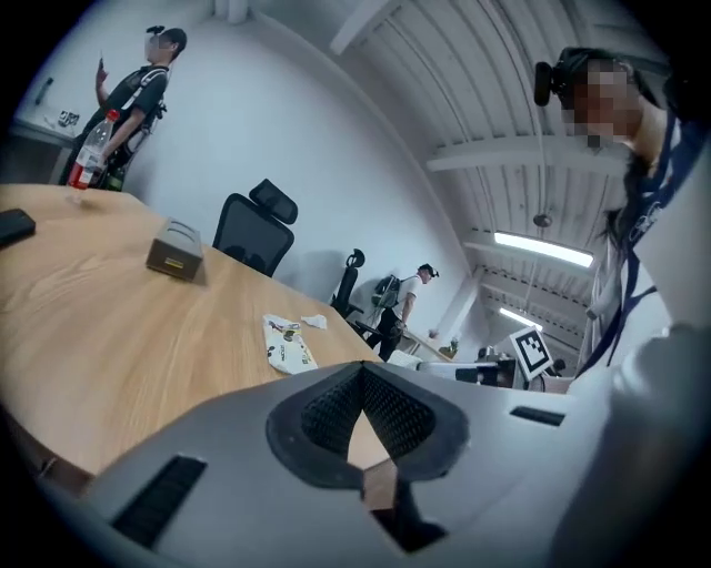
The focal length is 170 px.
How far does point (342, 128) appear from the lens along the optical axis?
1317mm

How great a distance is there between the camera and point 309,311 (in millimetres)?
692

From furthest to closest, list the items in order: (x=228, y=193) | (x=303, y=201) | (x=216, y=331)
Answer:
(x=303, y=201) > (x=228, y=193) > (x=216, y=331)

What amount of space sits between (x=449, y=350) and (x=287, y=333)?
2669 millimetres

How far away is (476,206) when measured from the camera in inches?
91.30

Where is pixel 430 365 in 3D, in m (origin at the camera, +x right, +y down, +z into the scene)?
(0.094, 0.111, 0.196)

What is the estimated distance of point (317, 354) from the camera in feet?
1.354

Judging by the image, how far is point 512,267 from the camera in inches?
119.35

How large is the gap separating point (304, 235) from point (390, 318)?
1307 mm

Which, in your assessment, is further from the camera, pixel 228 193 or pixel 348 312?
pixel 348 312

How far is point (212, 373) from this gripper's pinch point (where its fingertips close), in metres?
0.233

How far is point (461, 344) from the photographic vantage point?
5.090 meters

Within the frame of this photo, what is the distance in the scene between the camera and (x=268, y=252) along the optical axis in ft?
3.394

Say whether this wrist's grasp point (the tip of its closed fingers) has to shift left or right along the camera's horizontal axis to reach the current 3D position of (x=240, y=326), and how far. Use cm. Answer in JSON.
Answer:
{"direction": "left", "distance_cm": 26.1}

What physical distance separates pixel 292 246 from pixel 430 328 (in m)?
3.343

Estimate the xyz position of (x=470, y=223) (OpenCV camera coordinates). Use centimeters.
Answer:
(216.0, -111.9, 280.2)

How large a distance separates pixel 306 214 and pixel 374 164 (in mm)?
960

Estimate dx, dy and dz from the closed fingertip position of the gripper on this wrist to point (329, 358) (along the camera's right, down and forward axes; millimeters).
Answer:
(-87, 158, 316)

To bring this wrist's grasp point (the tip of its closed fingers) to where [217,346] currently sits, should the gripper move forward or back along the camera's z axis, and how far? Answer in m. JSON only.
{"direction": "forward", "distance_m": 0.109}

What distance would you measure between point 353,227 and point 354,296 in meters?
0.837

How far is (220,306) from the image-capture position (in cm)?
31.5

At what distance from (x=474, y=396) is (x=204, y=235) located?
5.626ft

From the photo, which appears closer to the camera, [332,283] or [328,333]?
[328,333]

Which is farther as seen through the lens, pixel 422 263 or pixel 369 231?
pixel 422 263

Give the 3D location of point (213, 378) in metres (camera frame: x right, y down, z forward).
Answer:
(-0.197, 0.133, 0.166)

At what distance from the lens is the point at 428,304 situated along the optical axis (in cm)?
314.4

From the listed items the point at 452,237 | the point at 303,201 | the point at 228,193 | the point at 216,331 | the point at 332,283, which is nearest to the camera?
the point at 216,331
